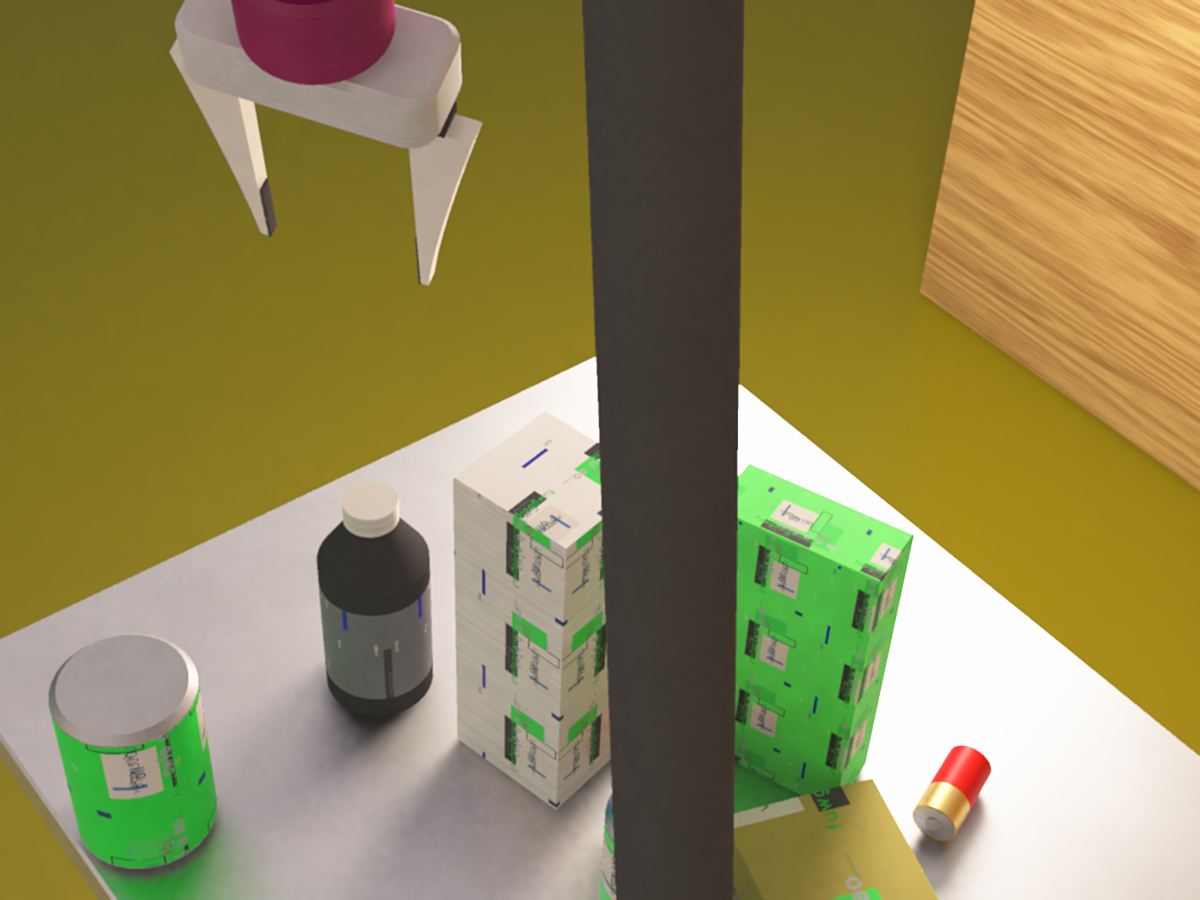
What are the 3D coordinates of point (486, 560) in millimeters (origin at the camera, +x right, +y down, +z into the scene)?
(-57, 56, 971)

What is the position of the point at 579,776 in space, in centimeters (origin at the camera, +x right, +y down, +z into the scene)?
(-1.1, 18.0, 106.0)

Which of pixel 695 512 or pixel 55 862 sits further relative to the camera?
pixel 55 862

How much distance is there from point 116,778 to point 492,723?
0.205 m

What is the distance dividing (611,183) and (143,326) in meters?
2.119

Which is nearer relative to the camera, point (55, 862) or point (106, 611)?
point (106, 611)

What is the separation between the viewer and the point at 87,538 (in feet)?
7.371

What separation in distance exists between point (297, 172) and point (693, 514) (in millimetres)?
2332

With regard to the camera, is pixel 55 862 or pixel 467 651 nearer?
pixel 467 651

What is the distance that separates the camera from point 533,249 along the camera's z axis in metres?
2.691

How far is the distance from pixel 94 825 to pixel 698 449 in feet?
1.861

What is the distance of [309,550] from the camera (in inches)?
47.05

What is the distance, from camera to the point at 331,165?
2.822 metres

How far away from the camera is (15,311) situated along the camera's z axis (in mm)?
2547

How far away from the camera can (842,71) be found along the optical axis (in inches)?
120.81

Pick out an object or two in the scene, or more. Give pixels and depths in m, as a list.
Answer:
- battery (952,792): 1.045 m
- bottle (375,605): 1.038 m

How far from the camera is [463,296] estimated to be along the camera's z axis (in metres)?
2.607

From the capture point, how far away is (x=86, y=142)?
2.841 m
